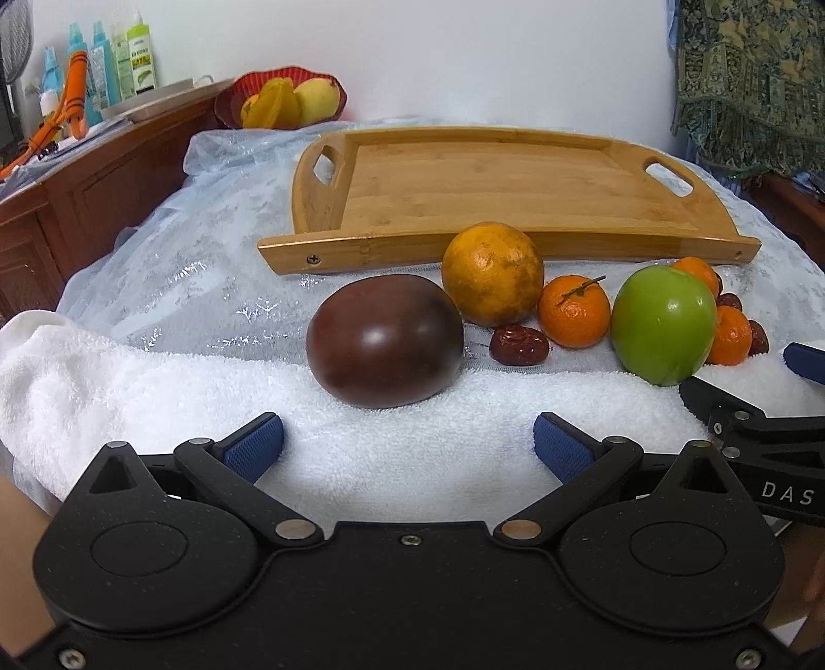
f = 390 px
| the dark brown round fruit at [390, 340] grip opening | 6 centimetres |
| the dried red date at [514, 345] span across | 2 centimetres |
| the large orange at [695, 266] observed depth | 18 centimetres |
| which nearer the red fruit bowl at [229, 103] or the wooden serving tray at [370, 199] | the wooden serving tray |
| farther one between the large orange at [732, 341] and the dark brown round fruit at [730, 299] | the dark brown round fruit |
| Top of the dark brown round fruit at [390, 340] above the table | 4 centimetres |
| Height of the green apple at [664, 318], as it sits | 3 centimetres |
